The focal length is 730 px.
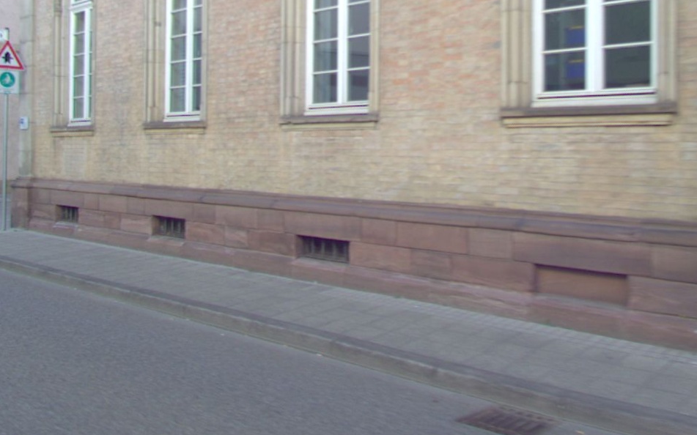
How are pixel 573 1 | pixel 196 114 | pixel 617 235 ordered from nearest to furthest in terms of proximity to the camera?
pixel 617 235 < pixel 573 1 < pixel 196 114

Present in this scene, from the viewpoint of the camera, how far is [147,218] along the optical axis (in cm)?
1053

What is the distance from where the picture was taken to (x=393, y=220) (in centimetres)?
737

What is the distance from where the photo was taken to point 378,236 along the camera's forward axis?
7.48 m

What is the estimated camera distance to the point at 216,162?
9508 millimetres

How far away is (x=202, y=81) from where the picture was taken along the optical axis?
9.70 meters

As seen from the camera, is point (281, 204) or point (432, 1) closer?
point (432, 1)

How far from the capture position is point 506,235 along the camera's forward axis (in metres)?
6.41

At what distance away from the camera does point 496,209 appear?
21.5 ft

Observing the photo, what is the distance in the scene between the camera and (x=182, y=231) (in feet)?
34.2

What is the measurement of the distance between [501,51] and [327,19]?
305 cm

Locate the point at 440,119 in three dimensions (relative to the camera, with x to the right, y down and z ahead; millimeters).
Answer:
(888, -927, 6987)

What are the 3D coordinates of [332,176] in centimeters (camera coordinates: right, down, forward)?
(-17, -44, 801)

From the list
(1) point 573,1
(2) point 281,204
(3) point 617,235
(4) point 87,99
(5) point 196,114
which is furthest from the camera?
(4) point 87,99

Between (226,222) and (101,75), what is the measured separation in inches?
155

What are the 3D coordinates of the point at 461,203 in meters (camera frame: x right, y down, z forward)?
(1.06, -0.13, 6.80)

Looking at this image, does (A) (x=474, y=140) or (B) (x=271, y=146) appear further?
(B) (x=271, y=146)

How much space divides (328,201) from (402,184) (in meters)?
1.03

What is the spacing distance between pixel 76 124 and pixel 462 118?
300 inches

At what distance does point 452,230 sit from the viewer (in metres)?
6.87

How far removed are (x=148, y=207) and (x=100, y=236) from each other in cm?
138

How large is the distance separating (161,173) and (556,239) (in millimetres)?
6221

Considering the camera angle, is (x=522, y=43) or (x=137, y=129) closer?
(x=522, y=43)
